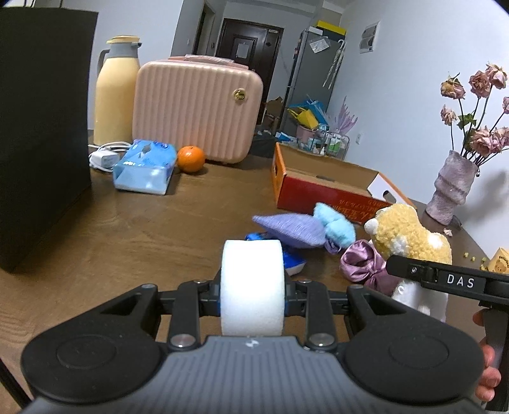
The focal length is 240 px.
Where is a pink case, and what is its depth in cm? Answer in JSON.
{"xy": [200, 101], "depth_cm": 49.1}
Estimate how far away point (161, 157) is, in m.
0.416
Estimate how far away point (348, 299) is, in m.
0.092
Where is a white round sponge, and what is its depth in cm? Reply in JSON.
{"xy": [251, 301], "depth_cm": 9.8}
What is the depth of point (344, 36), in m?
2.343
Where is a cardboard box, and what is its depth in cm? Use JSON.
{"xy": [294, 183], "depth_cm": 43.1}
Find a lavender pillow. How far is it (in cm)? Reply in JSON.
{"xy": [296, 230], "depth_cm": 29.8}
